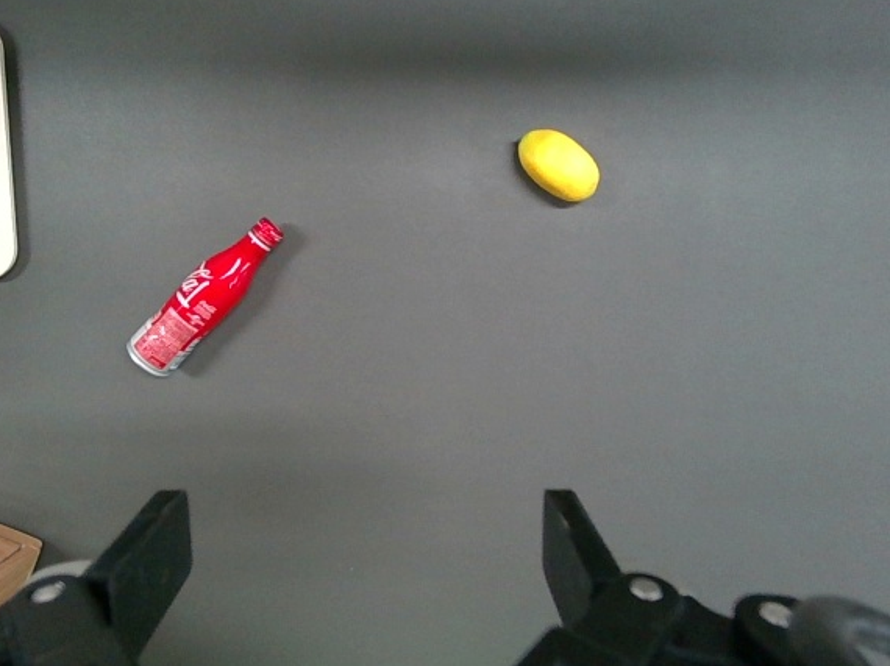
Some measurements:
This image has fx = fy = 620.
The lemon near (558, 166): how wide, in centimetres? 5.0 centimetres
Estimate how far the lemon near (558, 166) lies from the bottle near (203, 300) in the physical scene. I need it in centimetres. 33.2 centimetres
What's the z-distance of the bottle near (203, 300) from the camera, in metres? 0.548 metres
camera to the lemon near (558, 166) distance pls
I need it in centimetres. 53.8 centimetres
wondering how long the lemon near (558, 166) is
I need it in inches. 3.2 inches
